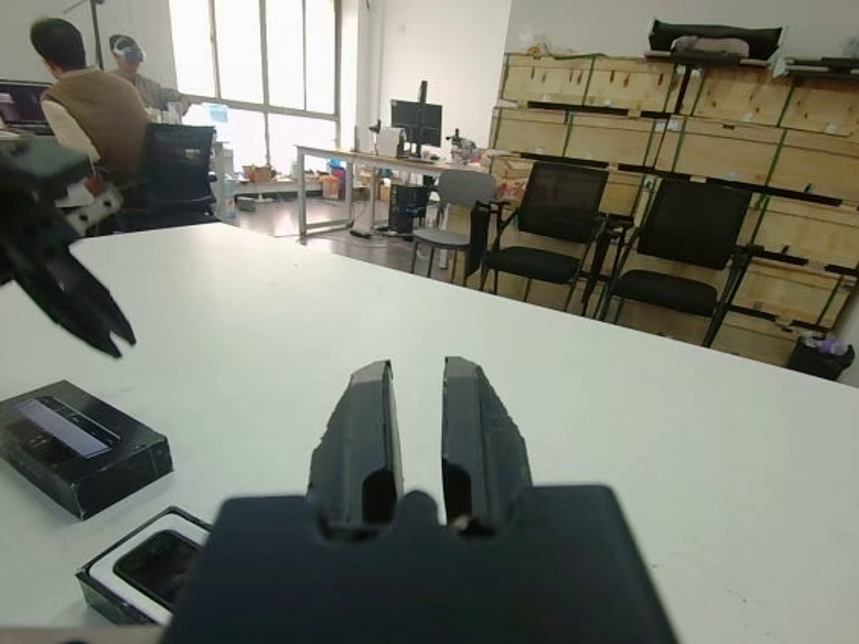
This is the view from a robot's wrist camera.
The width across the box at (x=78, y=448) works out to 6.4 cm.
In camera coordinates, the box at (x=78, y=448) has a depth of 25.0 cm.
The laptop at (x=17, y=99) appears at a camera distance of 208.7 cm.
